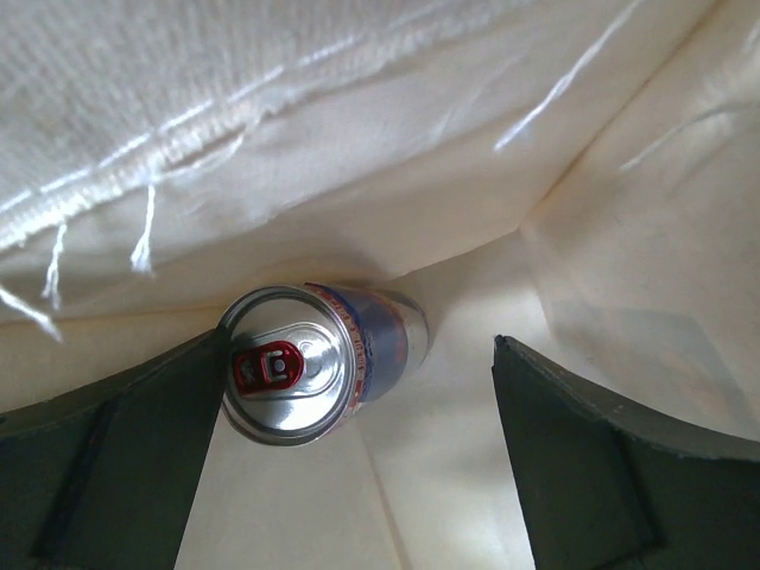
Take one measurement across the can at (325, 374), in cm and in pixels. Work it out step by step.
Real size ≈ 4.0 cm
Opposite edges: (323, 285), (327, 432)
Size in the image = √((327 - 323)² + (432 - 285)²) = 147 px
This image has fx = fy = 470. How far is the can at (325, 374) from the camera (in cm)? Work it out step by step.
Depth = focal length × real size / size in the image = 470 × 4.0 / 147 = 12.8 cm
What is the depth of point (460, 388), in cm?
25.9
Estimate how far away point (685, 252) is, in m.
0.083
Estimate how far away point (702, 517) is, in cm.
5.6
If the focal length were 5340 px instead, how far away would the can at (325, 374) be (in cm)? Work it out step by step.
Depth = focal length × real size / size in the image = 5340 × 4.0 / 147 = 145.3 cm
